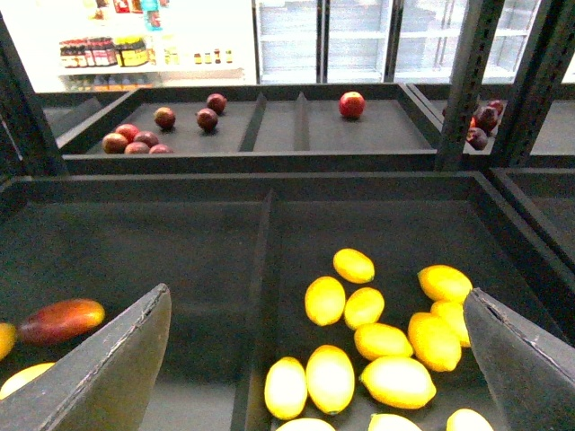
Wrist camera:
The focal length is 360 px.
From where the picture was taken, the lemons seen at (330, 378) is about 47.3 cm away.
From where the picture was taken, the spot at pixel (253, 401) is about 45.1 cm away.
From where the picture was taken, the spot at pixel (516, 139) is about 86.3 cm away.
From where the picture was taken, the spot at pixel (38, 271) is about 72.8 cm away.
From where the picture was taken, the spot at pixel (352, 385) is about 47.7 cm away.
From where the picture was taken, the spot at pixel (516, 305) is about 62.0 cm away.
